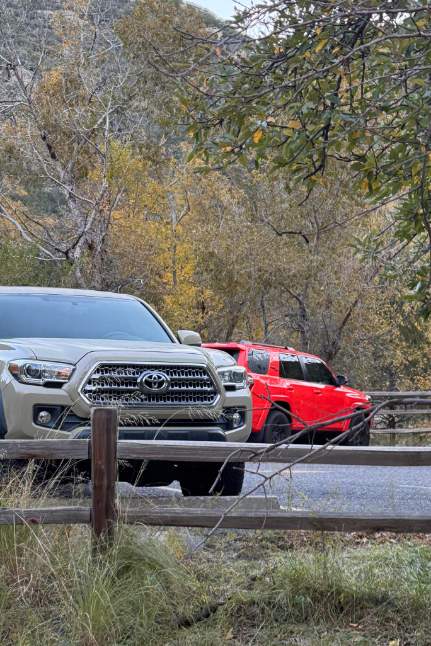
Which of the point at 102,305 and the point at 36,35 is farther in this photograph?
the point at 36,35

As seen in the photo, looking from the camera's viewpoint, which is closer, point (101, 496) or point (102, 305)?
point (101, 496)

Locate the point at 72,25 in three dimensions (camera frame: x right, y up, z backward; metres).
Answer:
(-4.48, 9.29, -26.74)

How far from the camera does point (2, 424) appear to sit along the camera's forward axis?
6184 mm

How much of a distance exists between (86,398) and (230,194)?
18888 mm

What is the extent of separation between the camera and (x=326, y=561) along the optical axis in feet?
15.5

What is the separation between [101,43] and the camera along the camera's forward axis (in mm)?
26778

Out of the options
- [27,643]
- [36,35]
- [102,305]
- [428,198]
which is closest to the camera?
[27,643]

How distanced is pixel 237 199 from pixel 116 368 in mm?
17406

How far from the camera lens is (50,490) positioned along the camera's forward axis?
17.2 feet

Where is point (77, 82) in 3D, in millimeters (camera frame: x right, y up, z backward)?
(-4167, 7241, -25651)

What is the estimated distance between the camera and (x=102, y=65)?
26288mm

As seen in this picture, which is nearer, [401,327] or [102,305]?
[102,305]

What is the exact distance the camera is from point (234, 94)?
412 centimetres

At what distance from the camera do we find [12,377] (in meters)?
6.23

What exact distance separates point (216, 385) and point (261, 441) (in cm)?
500

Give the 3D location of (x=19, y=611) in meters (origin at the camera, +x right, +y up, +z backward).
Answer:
(-1.02, -1.51, -4.28)

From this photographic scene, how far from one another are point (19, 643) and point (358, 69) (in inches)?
144

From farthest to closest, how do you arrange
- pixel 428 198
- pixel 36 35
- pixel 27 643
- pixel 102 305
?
pixel 36 35, pixel 102 305, pixel 428 198, pixel 27 643

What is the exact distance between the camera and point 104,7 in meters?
28.0

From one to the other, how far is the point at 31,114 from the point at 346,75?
23.0 meters

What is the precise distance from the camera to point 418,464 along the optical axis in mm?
4701

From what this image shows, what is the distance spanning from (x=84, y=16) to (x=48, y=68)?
204 centimetres
